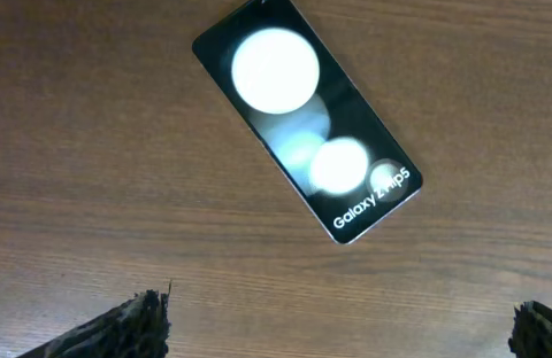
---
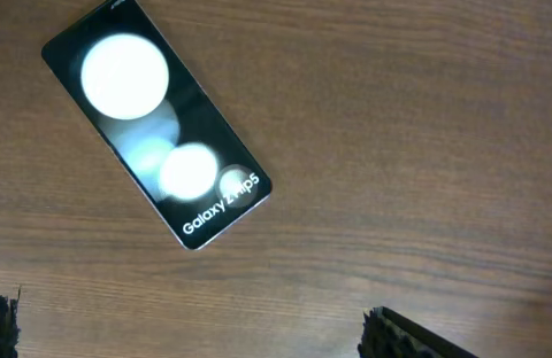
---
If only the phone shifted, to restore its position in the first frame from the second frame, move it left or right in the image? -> right
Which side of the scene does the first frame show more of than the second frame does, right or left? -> left
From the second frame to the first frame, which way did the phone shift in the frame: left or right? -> right
